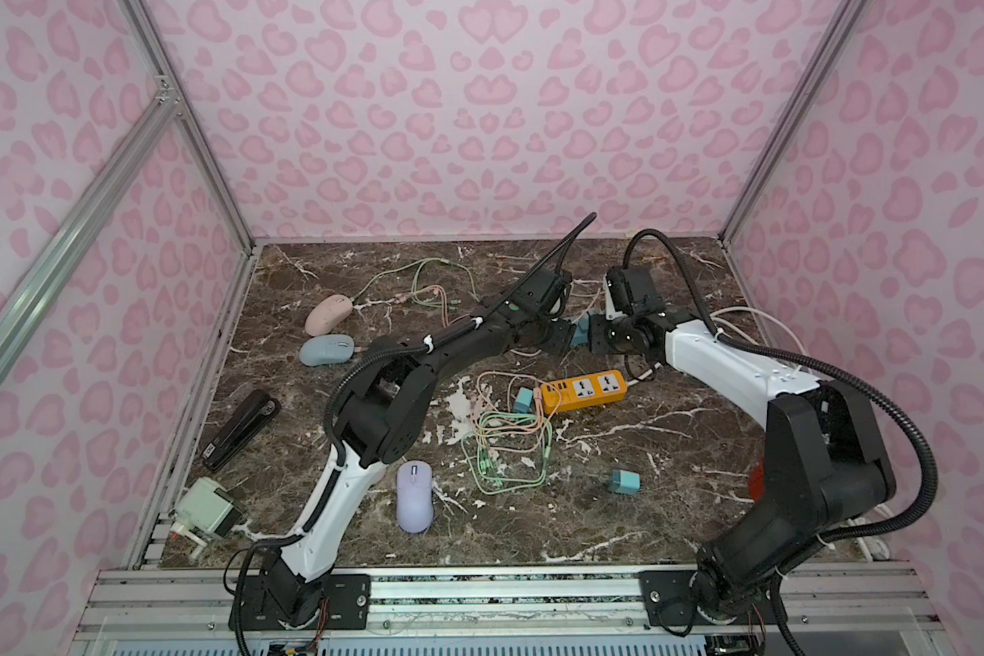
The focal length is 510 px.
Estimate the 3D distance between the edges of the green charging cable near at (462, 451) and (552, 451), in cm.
15.9
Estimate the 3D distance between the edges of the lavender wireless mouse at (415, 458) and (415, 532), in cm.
11.4
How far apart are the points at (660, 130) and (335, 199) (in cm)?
73.7
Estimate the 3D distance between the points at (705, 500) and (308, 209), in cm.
101.6
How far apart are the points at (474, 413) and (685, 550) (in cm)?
40.1
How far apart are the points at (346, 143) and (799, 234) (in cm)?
96.2
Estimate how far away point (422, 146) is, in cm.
108.6
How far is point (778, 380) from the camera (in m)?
0.517
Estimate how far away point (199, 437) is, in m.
0.936
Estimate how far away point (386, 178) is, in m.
1.142
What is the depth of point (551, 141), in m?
1.081
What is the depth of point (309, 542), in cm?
63.0
